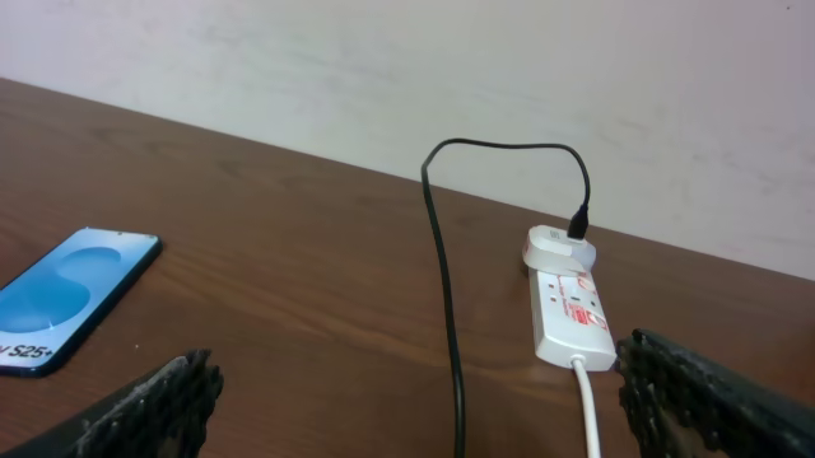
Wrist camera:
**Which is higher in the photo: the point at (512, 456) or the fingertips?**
the fingertips

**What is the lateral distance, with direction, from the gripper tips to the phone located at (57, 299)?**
255 mm left

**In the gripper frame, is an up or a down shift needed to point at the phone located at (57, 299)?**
down

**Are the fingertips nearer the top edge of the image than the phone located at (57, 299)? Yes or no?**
no

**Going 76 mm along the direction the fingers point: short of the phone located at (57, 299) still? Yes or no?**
yes

